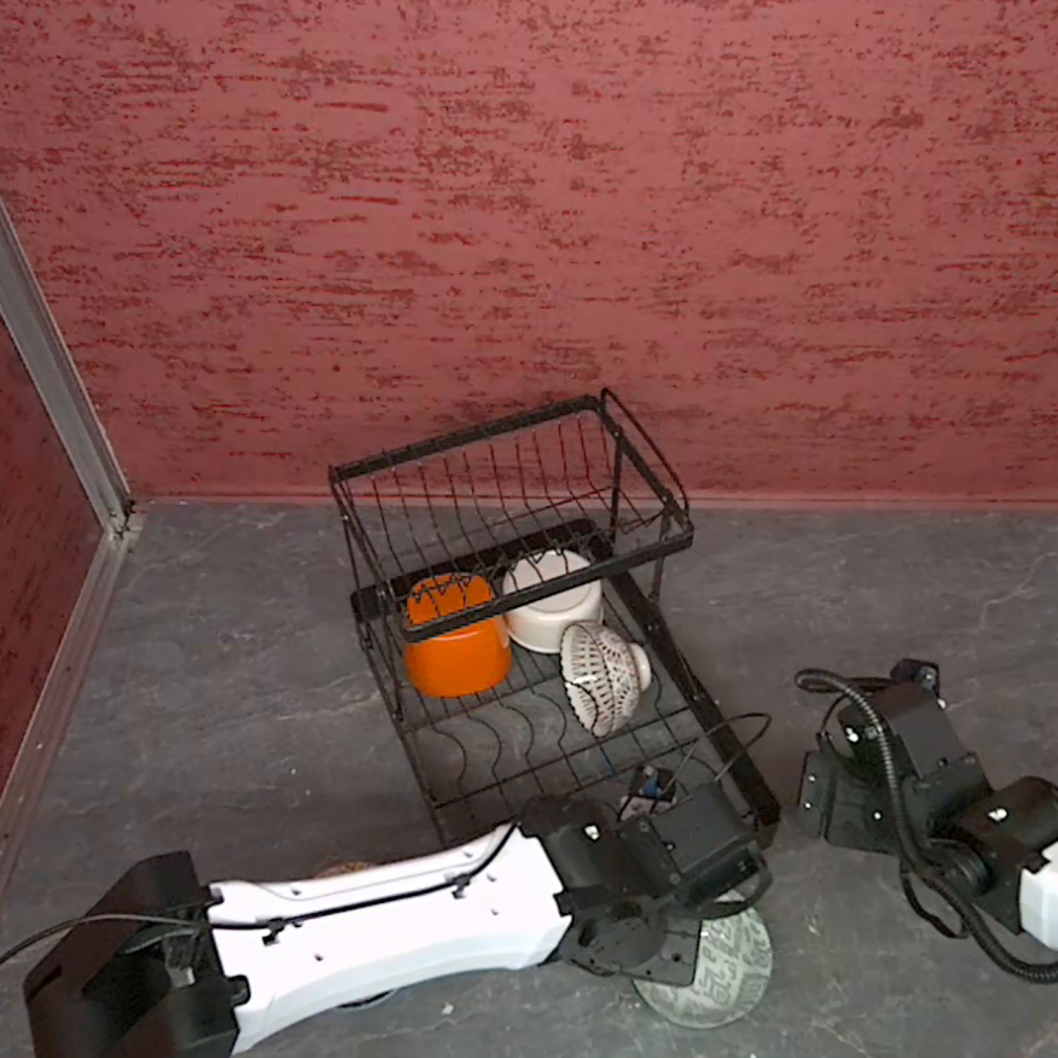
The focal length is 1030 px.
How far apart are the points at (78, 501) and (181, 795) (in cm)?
42.9
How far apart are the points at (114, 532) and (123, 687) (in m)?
0.282
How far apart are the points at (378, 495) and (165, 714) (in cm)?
34.8
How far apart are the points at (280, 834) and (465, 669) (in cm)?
23.4
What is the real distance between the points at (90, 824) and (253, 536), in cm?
38.5
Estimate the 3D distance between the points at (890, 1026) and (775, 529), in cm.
57.2
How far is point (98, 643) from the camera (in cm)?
112.4
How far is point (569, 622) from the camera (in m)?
1.031
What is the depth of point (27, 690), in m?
1.100
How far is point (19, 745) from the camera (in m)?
1.076
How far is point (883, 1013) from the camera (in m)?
0.865
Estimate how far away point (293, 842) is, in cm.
97.8
